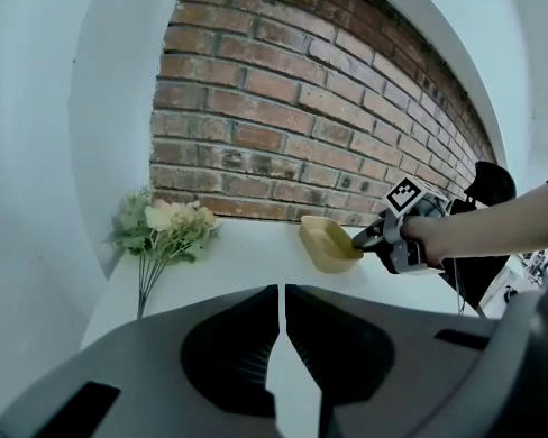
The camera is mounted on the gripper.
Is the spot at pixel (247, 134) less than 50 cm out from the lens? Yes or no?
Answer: Yes.
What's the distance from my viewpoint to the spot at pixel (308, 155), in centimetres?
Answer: 40 cm.
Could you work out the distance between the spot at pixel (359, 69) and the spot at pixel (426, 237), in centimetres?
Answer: 42 cm.
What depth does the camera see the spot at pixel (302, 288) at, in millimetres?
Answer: 102 mm.
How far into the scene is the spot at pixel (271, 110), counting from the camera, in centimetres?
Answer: 32 cm.
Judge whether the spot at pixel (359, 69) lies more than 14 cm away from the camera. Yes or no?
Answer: Yes.
